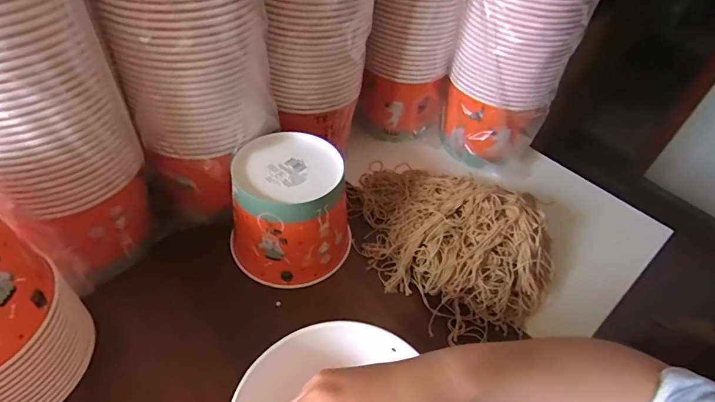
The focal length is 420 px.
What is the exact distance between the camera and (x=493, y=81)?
0.608 metres

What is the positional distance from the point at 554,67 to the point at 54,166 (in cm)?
62.2

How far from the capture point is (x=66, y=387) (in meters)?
0.411

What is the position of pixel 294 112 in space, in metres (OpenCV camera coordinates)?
(-0.086, -0.121, 0.571)

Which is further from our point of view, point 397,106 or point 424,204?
point 397,106

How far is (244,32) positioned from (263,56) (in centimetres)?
4.3

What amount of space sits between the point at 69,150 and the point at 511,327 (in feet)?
1.694

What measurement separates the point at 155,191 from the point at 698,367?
2212 millimetres

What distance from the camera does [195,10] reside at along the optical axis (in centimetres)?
37.2

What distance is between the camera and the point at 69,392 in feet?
1.354

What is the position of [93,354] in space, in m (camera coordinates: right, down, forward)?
(-0.279, 0.162, 0.441)

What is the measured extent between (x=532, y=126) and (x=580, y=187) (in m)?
0.195

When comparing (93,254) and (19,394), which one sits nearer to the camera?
(19,394)

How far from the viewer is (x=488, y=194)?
547mm

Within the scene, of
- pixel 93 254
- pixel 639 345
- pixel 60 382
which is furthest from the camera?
pixel 639 345

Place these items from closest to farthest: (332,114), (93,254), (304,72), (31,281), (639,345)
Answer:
1. (31,281)
2. (93,254)
3. (304,72)
4. (332,114)
5. (639,345)

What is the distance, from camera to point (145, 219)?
0.537 meters

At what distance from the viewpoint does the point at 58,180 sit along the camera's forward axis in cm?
38.7

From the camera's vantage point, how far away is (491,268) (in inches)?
20.27

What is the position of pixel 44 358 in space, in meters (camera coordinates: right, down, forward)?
(-0.295, 0.148, 0.393)

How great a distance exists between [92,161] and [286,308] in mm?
265

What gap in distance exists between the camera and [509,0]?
0.533 metres
